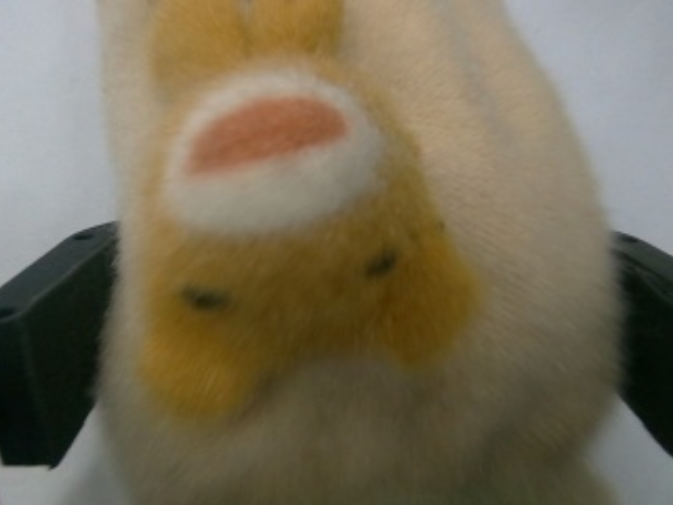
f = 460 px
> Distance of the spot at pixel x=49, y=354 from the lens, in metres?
Depth: 0.063 metres.
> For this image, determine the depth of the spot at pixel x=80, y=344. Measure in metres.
About 0.071 metres.
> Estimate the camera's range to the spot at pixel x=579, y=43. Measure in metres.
Around 0.130 metres.
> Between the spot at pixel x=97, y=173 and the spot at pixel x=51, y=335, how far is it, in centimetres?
Around 6.4 centimetres.
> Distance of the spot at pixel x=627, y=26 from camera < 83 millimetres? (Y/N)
N
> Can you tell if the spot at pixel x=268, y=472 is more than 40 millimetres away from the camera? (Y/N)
Y
